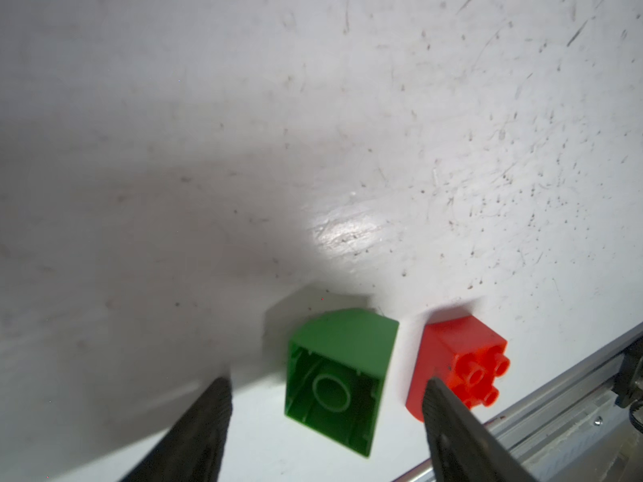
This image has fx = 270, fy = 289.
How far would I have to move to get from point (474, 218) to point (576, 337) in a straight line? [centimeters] 15.8
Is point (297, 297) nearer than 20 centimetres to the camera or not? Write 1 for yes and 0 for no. 1
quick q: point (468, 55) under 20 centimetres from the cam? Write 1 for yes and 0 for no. 1
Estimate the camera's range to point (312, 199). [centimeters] 8.6
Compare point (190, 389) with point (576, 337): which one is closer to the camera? point (190, 389)
